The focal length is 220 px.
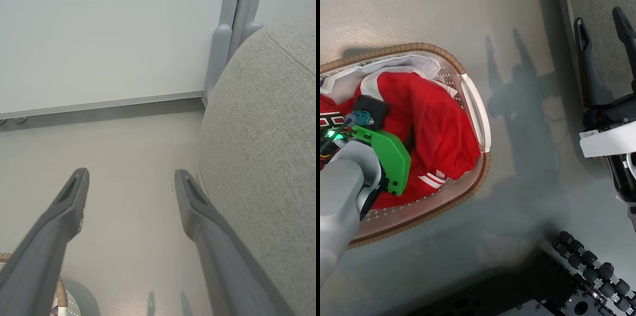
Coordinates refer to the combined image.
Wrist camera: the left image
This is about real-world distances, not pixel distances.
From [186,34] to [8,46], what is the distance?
396 millimetres

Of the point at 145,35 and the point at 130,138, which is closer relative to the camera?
the point at 145,35

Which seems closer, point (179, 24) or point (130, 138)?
point (179, 24)

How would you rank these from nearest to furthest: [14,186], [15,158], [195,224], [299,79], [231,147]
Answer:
[195,224]
[299,79]
[231,147]
[14,186]
[15,158]

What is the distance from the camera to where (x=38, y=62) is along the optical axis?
0.467m

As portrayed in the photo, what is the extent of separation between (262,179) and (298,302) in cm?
8.7

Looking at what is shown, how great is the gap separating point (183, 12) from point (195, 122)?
0.883ft

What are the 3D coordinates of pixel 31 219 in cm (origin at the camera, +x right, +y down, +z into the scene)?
(-27.4, 13.5, 43.3)

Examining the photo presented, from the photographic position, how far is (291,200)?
0.166 meters

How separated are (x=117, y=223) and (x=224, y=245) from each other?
1.274 feet

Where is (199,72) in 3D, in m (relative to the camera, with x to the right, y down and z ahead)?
(0.102, -0.214, 0.558)

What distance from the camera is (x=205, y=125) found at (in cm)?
33.7

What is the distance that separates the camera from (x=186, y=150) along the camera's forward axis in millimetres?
557

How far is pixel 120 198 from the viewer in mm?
469

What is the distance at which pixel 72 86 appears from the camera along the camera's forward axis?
0.528m

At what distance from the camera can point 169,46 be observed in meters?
0.496

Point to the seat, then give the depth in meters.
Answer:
(304, 154), 0.165 meters

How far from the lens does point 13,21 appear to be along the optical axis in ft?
1.298
